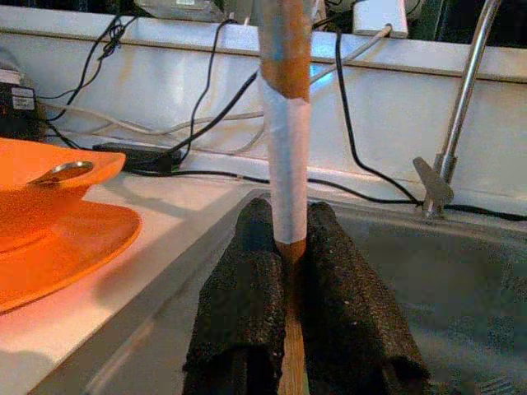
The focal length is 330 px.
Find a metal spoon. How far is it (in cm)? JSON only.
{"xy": [68, 170], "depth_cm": 19.2}
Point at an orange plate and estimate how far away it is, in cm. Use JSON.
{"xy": [95, 232], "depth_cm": 26.0}
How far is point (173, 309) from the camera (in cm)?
19.7
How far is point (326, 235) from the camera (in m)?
0.075
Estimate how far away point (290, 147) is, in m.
0.061
